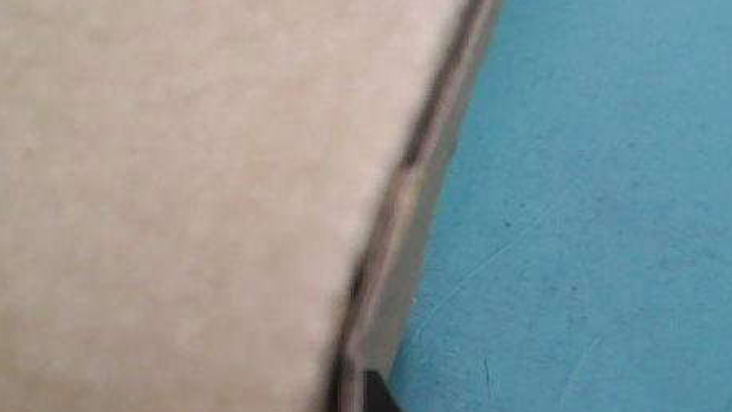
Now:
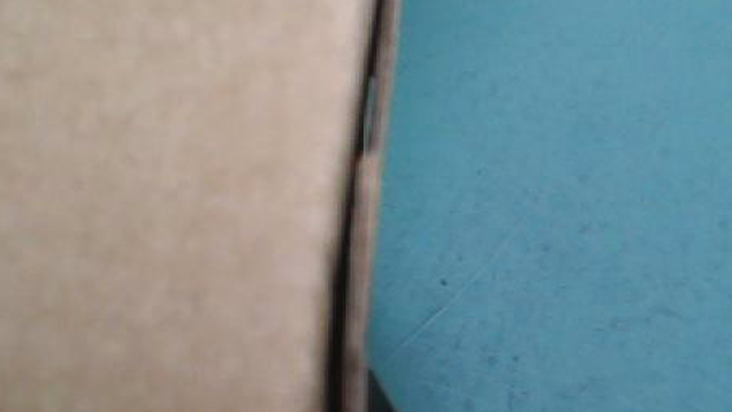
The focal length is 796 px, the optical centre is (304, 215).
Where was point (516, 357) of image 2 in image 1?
[575, 288]
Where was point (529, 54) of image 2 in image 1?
[582, 46]
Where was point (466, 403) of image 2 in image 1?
[529, 324]
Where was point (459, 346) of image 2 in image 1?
[523, 277]
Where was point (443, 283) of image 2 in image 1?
[507, 225]
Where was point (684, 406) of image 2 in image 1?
[729, 333]
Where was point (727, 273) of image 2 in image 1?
out of view
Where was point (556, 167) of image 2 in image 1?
[608, 135]
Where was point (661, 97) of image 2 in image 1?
[699, 84]
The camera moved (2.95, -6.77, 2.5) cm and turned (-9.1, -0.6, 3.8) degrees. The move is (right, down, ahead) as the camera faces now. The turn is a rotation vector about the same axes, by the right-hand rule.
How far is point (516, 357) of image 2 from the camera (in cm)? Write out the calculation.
Same point in image 1: (575, 288)
Lens distortion: small
With the camera's turn undone = (575, 288) rotated by (9.1, 0.6, -3.8) degrees = (584, 143)
Disparity in y = 143 - 357 = -214 px
Pixels from centre = 143 - 215 = -72 px
Depth = (focal length × move down - pixels from centre × move ahead) / disparity = (796 × (-6.77) - (-72) × 2.5) / (-214) = (-5388.92 - (-180)) / (-214) = -5208.92 / (-214) = 24.3 cm
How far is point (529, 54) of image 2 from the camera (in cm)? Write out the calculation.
Same point in image 1: (582, 46)
Lens distortion: small
With the camera's turn undone = (582, 46) rotated by (9.1, 0.6, -3.8) degrees = (589, -113)
Disparity in y = -113 - 54 = -167 px
Pixels from centre = -113 - 215 = -328 px
Depth = (focal length × move down - pixels from centre × move ahead) / disparity = (796 × (-6.77) - (-328) × 2.5) / (-167) = (-5388.92 - (-820)) / (-167) = -4568.92 / (-167) = 27.4 cm
